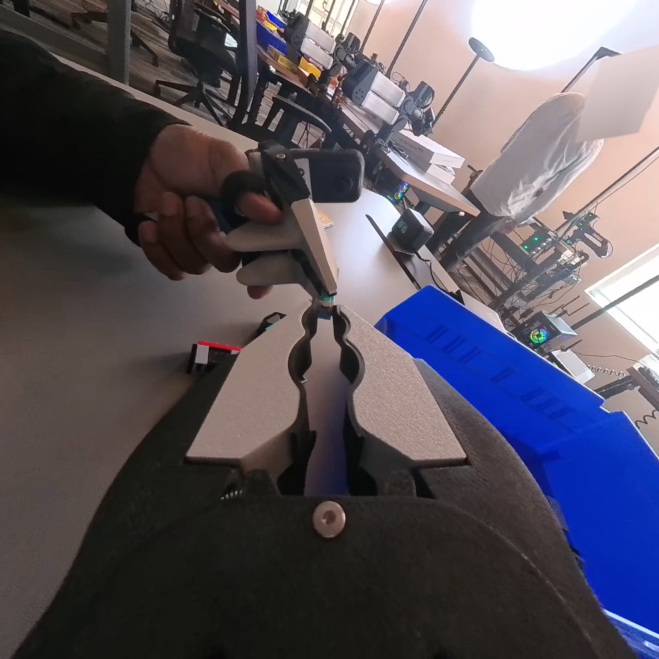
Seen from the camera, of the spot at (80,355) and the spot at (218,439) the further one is the spot at (80,355).
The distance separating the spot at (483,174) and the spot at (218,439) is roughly 2.38 metres.
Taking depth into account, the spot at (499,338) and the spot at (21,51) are 0.44 metres apart.
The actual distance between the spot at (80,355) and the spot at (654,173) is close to 4.18 metres.
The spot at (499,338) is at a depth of 0.28 metres.
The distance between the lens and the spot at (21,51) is 0.19 metres.
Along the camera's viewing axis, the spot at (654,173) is 2.53 metres out.
